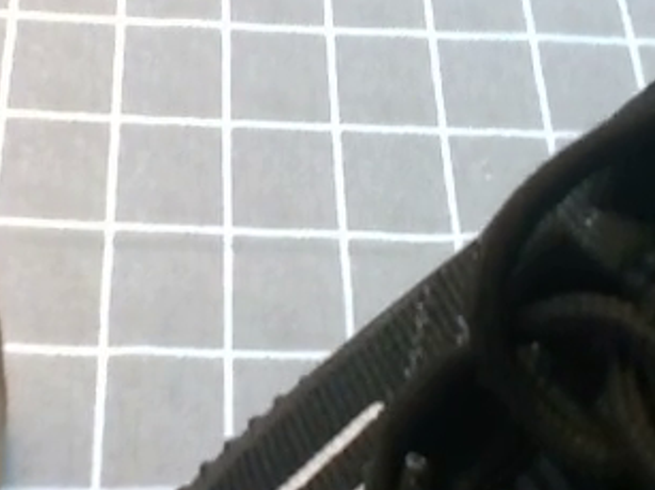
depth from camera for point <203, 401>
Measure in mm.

about 388 mm

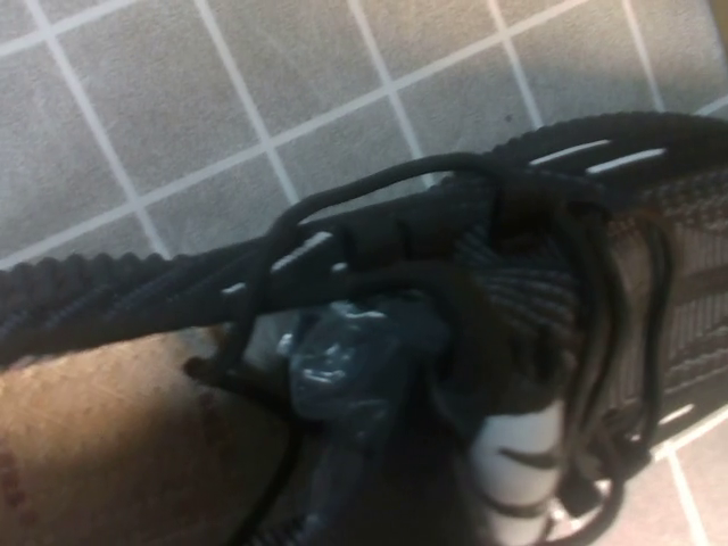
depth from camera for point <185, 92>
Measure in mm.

about 180 mm

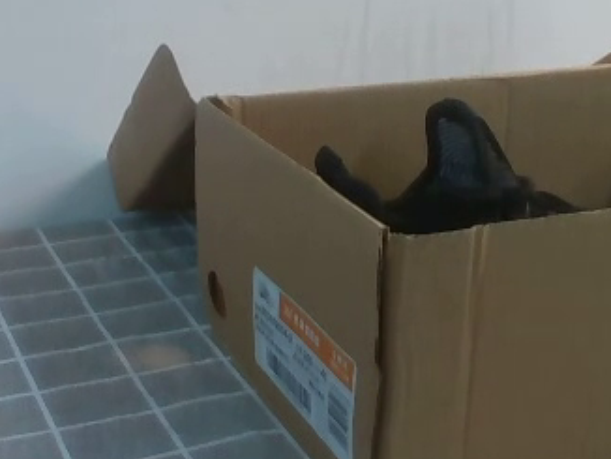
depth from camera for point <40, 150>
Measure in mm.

about 734 mm

